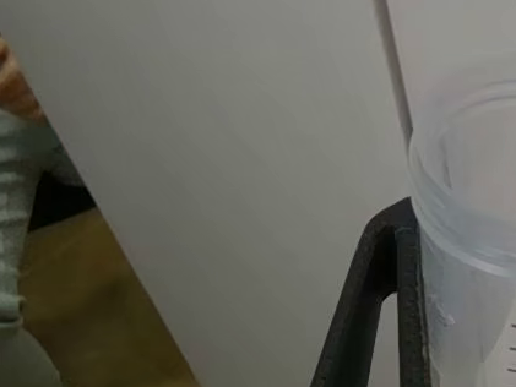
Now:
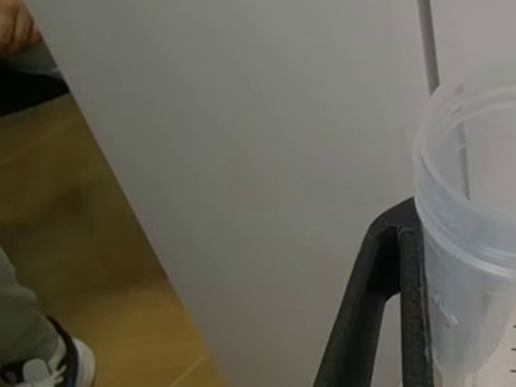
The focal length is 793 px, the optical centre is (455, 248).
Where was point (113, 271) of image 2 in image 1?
[151, 364]
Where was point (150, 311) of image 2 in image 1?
out of view
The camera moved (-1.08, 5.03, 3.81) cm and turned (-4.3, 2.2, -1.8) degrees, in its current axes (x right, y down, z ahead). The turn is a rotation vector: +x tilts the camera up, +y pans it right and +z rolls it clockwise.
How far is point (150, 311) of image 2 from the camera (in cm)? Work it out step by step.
Match in image 1: out of view, so can't triangulate
Depth ≈ 143.4 cm
